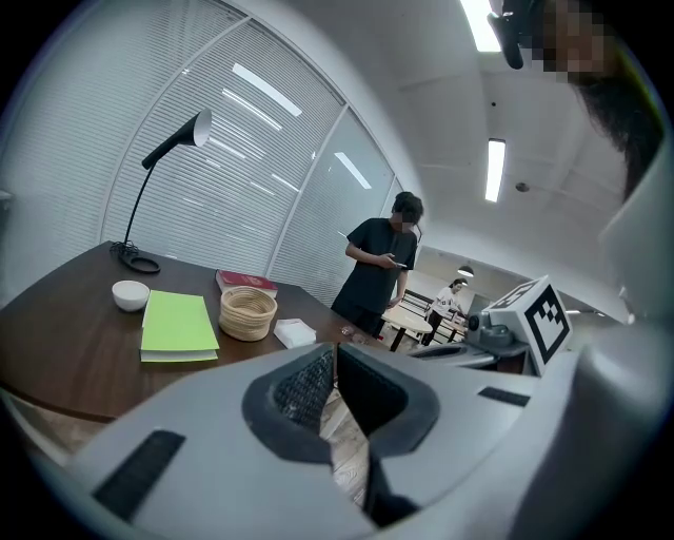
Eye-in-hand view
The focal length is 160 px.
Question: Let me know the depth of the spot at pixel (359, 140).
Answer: 127 cm

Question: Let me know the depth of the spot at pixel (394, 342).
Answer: 175 cm

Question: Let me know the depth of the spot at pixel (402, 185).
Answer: 197 cm

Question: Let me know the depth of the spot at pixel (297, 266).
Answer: 126 cm

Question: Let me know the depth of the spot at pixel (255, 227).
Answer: 93 cm

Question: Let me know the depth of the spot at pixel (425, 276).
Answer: 462 cm

